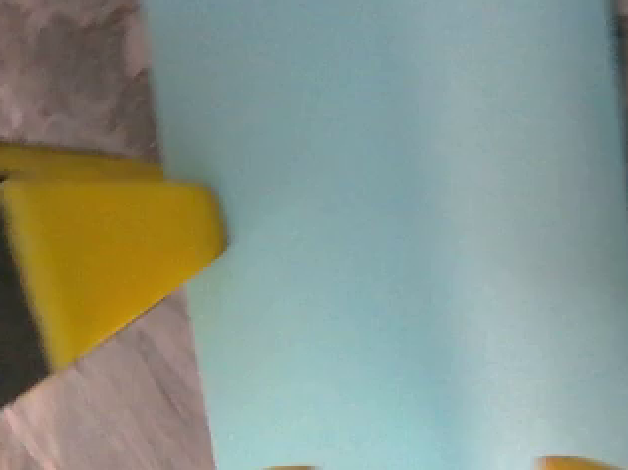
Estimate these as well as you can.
| pixel x=365, y=228 farther than pixel x=623, y=66 by | 5.1 cm |
| nearest to cam (pixel x=407, y=325|pixel x=493, y=104) | pixel x=493, y=104 |
| pixel x=407, y=325 / pixel x=128, y=62 distance | 12.7 cm |
| pixel x=595, y=379 depth from viewpoint | 11.5 cm |
| viewer distance to pixel x=180, y=249 | 16.1 cm |
